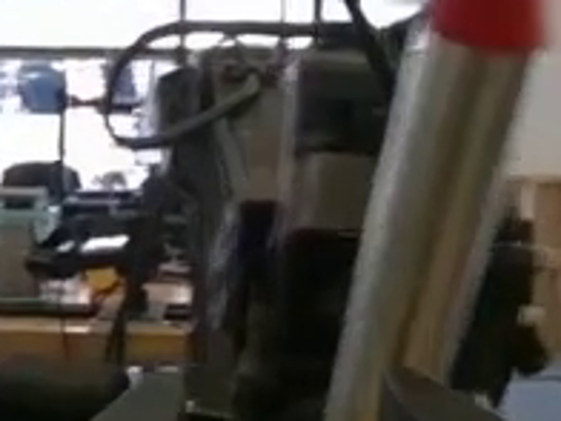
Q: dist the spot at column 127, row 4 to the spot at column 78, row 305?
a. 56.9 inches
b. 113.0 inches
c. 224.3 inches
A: b.
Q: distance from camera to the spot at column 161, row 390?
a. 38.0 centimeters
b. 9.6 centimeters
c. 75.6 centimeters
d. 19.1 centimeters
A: b.
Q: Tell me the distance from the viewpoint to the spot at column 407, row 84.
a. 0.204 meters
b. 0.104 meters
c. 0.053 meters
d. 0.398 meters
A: b.
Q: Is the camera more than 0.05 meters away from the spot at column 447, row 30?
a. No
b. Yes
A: b.
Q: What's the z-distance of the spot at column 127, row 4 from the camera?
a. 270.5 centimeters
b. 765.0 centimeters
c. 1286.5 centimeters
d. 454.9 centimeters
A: d.
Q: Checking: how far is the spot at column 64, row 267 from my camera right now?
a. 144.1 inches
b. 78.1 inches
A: b.
